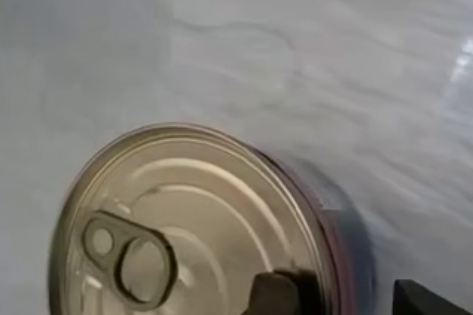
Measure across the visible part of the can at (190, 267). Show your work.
Actual size ≈ 9.3 cm
Opposite edges: (50, 249), (369, 290)
Size in pixels = √((369 - 50)² + (290 - 249)²) = 322 px
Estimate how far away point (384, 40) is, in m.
0.134
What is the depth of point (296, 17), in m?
0.145
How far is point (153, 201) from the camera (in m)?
0.125
